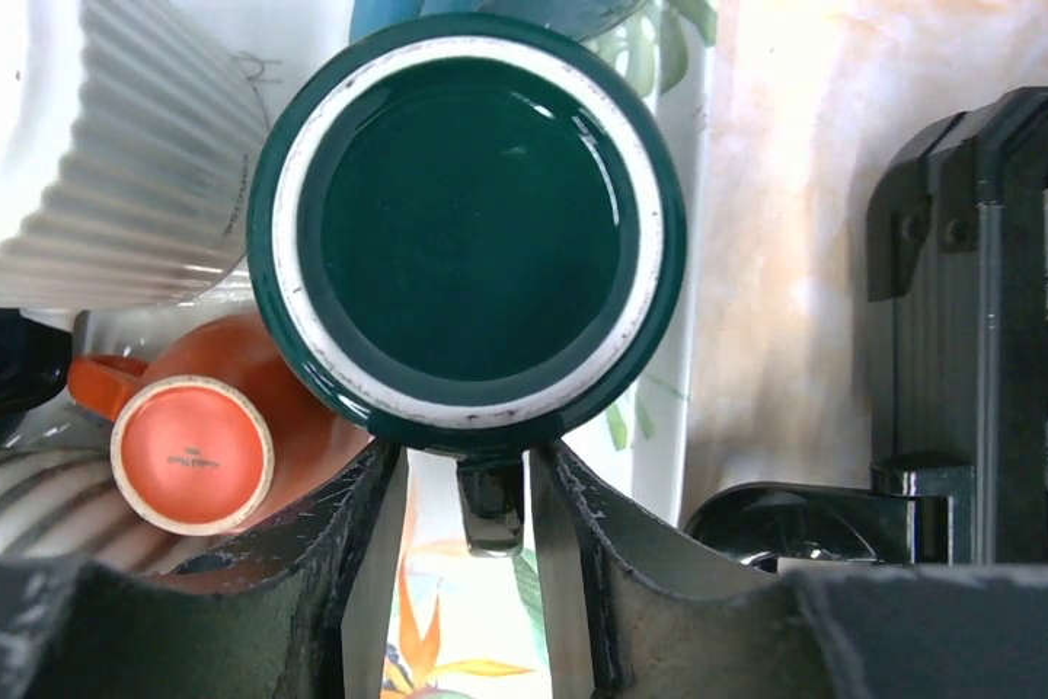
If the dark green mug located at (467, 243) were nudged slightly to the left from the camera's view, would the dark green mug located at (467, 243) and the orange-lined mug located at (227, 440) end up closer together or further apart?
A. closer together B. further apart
A
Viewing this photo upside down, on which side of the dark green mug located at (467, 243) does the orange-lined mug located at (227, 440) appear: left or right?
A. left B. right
B
